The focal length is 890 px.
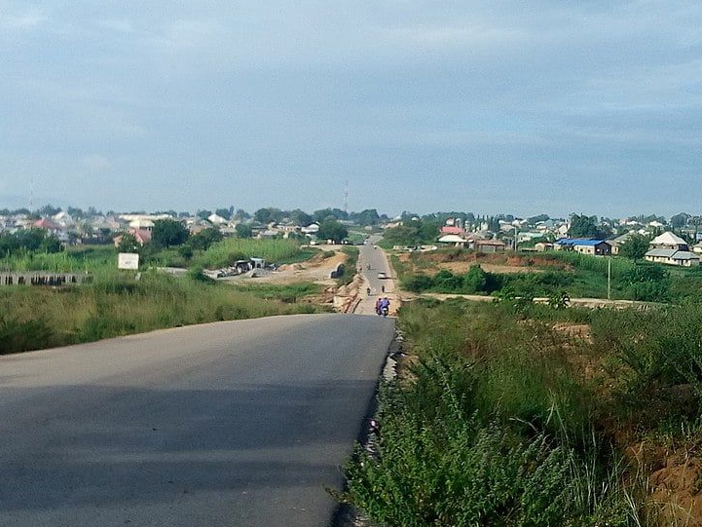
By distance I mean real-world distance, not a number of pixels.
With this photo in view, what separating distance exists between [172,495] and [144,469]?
0.80m

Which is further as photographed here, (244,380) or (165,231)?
(165,231)

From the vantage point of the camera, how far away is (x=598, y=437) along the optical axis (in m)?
9.44

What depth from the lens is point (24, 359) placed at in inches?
630

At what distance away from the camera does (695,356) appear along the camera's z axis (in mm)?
9893

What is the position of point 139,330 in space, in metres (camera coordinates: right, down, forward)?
(-6.32, 2.01, 26.84)

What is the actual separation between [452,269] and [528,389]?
19500 millimetres

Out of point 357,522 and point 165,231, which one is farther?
point 165,231

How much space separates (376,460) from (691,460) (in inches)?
123

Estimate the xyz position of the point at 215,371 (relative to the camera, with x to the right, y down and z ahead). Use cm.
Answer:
(-223, 178, 1480)

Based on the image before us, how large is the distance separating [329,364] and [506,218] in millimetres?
58334

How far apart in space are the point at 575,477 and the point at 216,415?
518 cm

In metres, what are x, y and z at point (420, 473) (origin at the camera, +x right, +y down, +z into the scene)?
(0.47, 1.43, 6.11)

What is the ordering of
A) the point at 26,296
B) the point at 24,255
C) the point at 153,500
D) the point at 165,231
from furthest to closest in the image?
the point at 165,231
the point at 24,255
the point at 26,296
the point at 153,500

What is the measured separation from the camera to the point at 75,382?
41.1 ft

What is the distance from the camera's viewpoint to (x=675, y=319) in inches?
438

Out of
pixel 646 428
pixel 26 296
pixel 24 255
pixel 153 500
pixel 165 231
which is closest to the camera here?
pixel 153 500

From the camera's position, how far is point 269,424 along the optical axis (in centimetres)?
1061

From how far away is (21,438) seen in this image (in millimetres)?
8551

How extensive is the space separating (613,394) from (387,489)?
478 centimetres

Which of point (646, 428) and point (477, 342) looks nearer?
point (646, 428)

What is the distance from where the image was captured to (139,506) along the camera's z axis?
6.73m

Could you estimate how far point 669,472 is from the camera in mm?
8466
